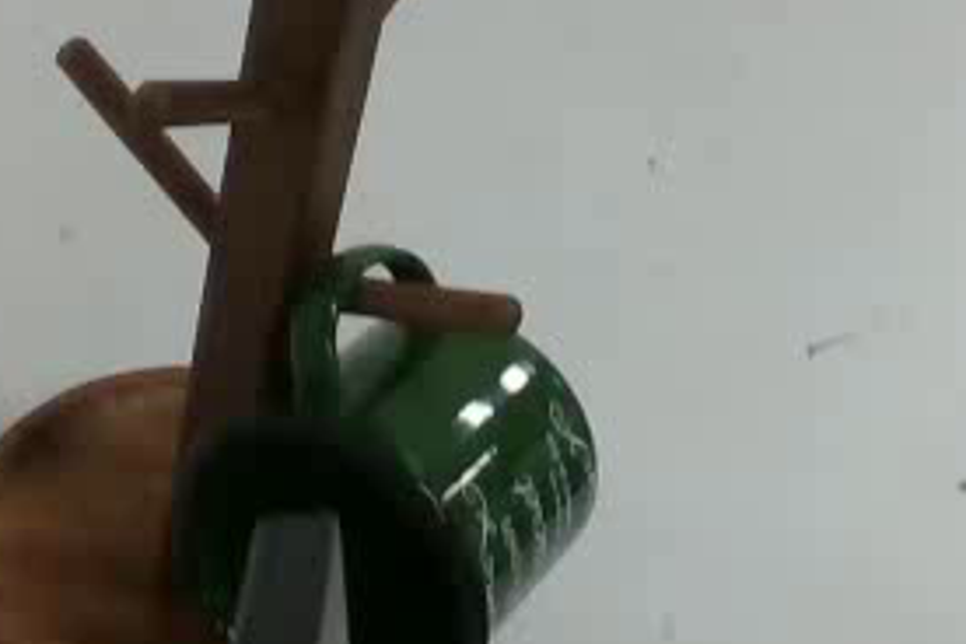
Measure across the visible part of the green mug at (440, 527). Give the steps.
Actual span ≈ 7.6 cm
Edge pixels: (279, 416), (530, 589)
Span in the image = √((530 − 279)² + (589 − 416)²) = 305 px
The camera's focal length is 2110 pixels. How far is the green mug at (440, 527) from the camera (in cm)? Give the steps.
Depth = focal length × actual span / span in the image = 2110 × 7.6 / 305 = 52.6 cm
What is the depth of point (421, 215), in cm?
75.1
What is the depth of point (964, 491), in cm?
71.2
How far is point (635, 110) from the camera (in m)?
0.816
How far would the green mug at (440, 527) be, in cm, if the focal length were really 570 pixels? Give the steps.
Depth = focal length × actual span / span in the image = 570 × 7.6 / 305 = 14.2 cm
